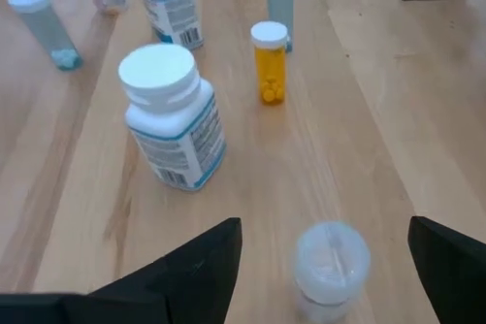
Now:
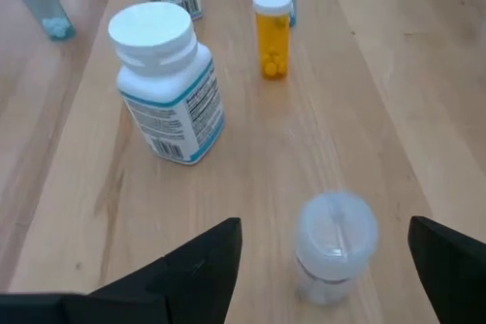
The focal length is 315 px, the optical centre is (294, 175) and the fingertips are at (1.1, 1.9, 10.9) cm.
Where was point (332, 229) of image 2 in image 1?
[329, 256]
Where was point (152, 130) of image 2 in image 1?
[159, 161]
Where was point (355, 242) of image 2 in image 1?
[351, 268]
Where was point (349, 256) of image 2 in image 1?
[346, 281]
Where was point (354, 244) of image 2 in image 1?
[350, 270]
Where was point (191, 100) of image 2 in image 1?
[195, 132]
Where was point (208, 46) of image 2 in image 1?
[209, 79]
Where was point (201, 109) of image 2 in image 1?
[204, 139]
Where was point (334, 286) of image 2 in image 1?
[331, 309]
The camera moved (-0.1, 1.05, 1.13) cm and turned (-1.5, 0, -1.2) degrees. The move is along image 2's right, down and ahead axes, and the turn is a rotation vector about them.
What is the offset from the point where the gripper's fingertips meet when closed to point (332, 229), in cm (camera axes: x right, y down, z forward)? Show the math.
Match in image 1: (329, 256)
Lens distortion: small
Corrected for the turn = (329, 256) rotated by (1.5, 0, 1.2) degrees = (327, 248)
Shift in y = 248 - 229 = 19 px
Pixels from centre = 248 - 175 = 73 px
Depth = (focal length * move down - pixels from centre * move ahead) / shift = (315 * 1.05 - 73 * 1.13) / 19 = (330.75 - 82.49) / 19 = 248.26 / 19 = 13.1 cm
Right of the camera = (x - centre x) * depth / focal length = (332 - 294) * 13.1 / 315 = 1.6 cm
Down from the camera = (y - centre y) * depth / focal length = (229 - 175) * 13.1 / 315 = 2.2 cm
From the fingertips = (right, down, depth) - fingertips = (1.6, 2.2, 13.1) - (1.1, 1.9, 10.9) = (0.5, 0.3, 2.2) cm
Between the fingers? no
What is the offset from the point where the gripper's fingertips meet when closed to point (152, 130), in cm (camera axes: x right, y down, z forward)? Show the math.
Match in image 1: (159, 161)
Lens distortion: small
Corrected for the turn = (159, 161) rotated by (1.5, 0, 1.2) degrees = (159, 150)
Shift in y = 150 - 130 = 20 px
Pixels from centre = 150 - 175 = -25 px
Depth = (focal length * move down - pixels from centre * move ahead) / shift = (315 * 1.05 - (-25) * 1.13) / 20 = (330.75 - (-28.25)) / 20 = 359 / 20 = 17.9 cm
Right of the camera = (x - centre x) * depth / focal length = (152 - 294) * 17.9 / 315 = -8.1 cm
Down from the camera = (y - centre y) * depth / focal length = (130 - 175) * 17.9 / 315 = -2.6 cm
From the fingertips = (right, down, depth) - fingertips = (-8.1, -2.6, 17.9) - (1.1, 1.9, 10.9) = (-9.2, -4.5, 7.0) cm
Between the fingers? no
